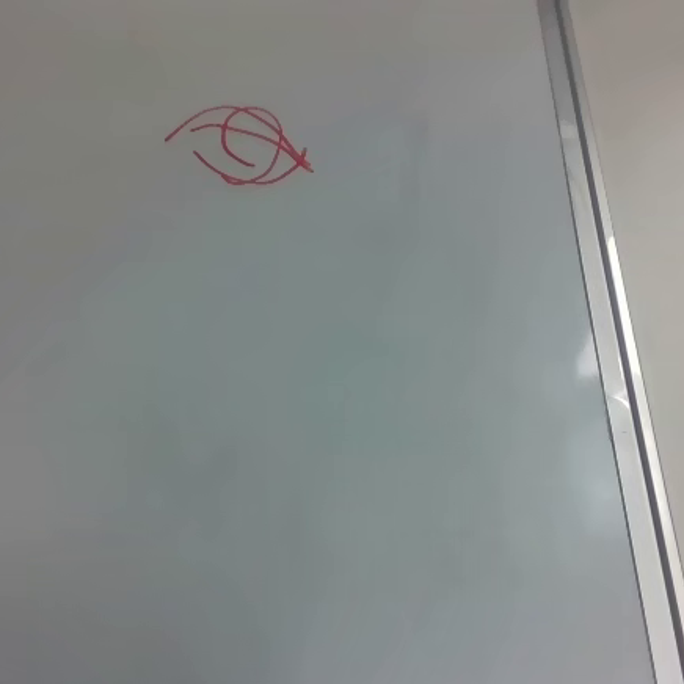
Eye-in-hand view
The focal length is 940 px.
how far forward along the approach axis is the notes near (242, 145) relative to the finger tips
Approximately 41.1 centimetres

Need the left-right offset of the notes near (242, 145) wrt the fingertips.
Left: 4.6 centimetres

